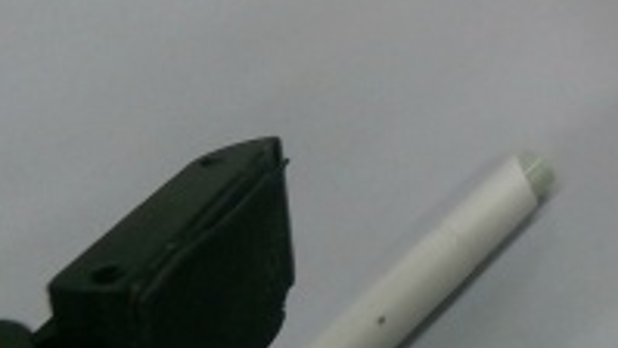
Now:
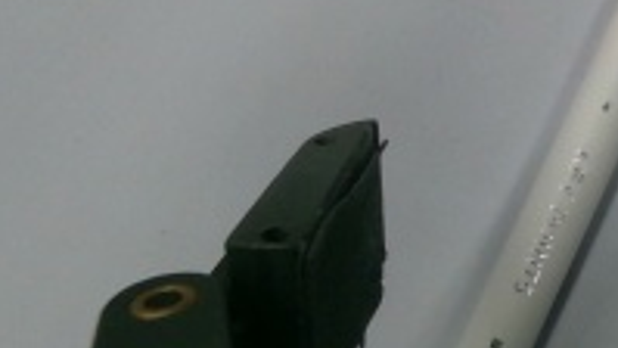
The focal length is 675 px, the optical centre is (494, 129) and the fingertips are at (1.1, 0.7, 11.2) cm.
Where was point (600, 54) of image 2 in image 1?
[399, 267]
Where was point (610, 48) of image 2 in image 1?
[409, 265]
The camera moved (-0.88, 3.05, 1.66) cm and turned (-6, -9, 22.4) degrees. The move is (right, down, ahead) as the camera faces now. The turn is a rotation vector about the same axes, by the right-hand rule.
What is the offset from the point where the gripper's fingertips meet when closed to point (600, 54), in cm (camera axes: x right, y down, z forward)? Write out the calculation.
Match in image 1: (399, 267)
Lens distortion: small
Corrected for the turn = (399, 267) rotated by (6, 9, -22.4) degrees = (549, 201)
Shift in y = 201 - 54 = 147 px
Pixels from centre = 201 - 129 = 72 px
Depth = (focal length · move down - pixels from centre · move ahead) / shift = (675 · 3.05 - 72 · 1.66) / 147 = (2058.75 - 119.52) / 147 = 1939.23 / 147 = 13.2 cm
Right of the camera = (x - centre x) · depth / focal length = (600 - 494) · 13.2 / 675 = 2.1 cm
Down from the camera = (y - centre y) · depth / focal length = (54 - 129) · 13.2 / 675 = -1.5 cm
From the fingertips = (right, down, depth) - fingertips = (2.1, -1.5, 13.2) - (1.1, 0.7, 11.2) = (1.0, -2.2, 2.0) cm
Between the fingers? no
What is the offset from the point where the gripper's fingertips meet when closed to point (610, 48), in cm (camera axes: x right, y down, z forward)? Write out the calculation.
Match in image 1: (409, 265)
Lens distortion: small
Corrected for the turn = (409, 265) rotated by (6, 9, -22.4) degrees = (557, 195)
Shift in y = 195 - 48 = 147 px
Pixels from centre = 195 - 129 = 66 px
Depth = (focal length · move down - pixels from centre · move ahead) / shift = (675 · 3.05 - 66 · 1.66) / 147 = (2058.75 - 109.56) / 147 = 1949.19 / 147 = 13.3 cm
Right of the camera = (x - centre x) · depth / focal length = (610 - 494) · 13.3 / 675 = 2.3 cm
Down from the camera = (y - centre y) · depth / focal length = (48 - 129) · 13.3 / 675 = -1.6 cm
From the fingertips = (right, down, depth) - fingertips = (2.3, -1.6, 13.3) - (1.1, 0.7, 11.2) = (1.2, -2.3, 2.1) cm
Between the fingers? no
